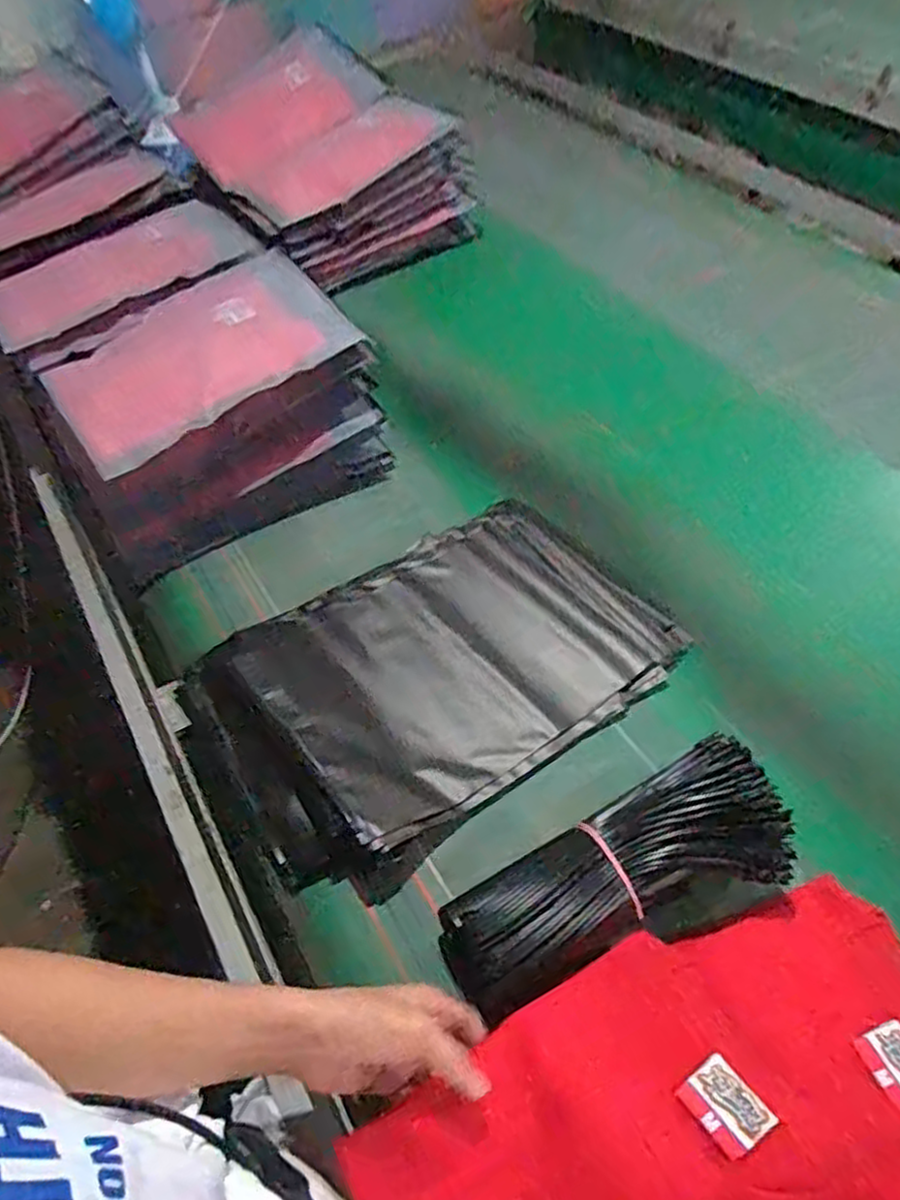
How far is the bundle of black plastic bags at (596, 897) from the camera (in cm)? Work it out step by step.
Edge pixels: (461, 993), (777, 792)
Real size ≈ 28.1 cm
Size in pixels = sqrt((777 - 461)^2 + (993 - 792)^2) = 375 px
Focal length ≈ 730 px
Depth = focal length * real size / size in pixels = 730 * 28.1 / 375 = 54.7 cm
